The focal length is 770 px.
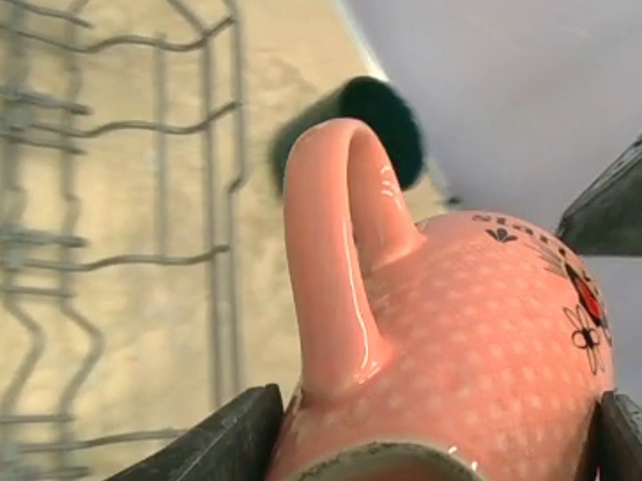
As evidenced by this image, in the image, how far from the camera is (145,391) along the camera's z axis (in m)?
0.489

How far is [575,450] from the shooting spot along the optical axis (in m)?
0.118

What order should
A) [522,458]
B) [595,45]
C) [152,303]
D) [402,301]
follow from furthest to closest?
[595,45] → [152,303] → [402,301] → [522,458]

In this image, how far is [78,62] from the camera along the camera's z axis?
1.719 ft

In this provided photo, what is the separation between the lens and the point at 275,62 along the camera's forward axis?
63.4 centimetres

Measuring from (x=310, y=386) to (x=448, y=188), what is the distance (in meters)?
0.674

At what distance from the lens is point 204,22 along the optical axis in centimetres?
60.1

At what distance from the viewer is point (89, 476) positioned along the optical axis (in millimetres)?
454

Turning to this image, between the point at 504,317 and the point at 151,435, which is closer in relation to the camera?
the point at 504,317

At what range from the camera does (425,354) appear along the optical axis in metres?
0.120

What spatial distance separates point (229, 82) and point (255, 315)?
0.581ft

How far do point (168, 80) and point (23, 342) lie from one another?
8.17 inches

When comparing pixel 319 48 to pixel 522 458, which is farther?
pixel 319 48

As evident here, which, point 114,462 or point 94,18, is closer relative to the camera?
point 114,462

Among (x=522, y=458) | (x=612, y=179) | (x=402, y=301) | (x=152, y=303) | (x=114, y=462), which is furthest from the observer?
(x=152, y=303)

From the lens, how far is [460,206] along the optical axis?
2.552 feet

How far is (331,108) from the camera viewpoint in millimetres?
556

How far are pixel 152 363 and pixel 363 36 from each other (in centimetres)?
40.7

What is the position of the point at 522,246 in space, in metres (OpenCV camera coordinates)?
(0.040, 0.001, 0.148)

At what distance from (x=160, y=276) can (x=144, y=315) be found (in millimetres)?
28

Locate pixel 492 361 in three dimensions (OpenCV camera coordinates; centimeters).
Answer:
(2.8, 1.9, 11.9)

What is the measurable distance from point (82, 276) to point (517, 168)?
0.418m

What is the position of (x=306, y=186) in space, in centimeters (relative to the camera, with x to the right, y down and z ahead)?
(-0.2, -0.9, 13.5)
